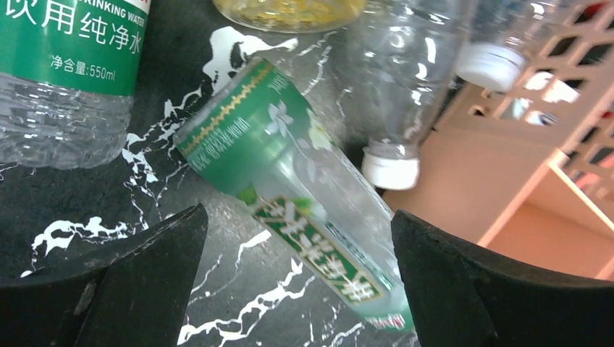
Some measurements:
Q: If air were blown at the green label at (66, 72) from the outside inward toward the photo's middle, which way would the green label at (66, 72) be pushed, right or left?
A: right
Q: If the image were displayed upside down on a monitor, which of the green label at (66, 72) or the green-labelled plastic bottle at (304, 196) would a viewer see further down the screen?
A: the green label
Q: In a mirror-image copy of this photo, is the green-labelled plastic bottle at (304, 196) to the right or left of the green label at (66, 72)?
A: left
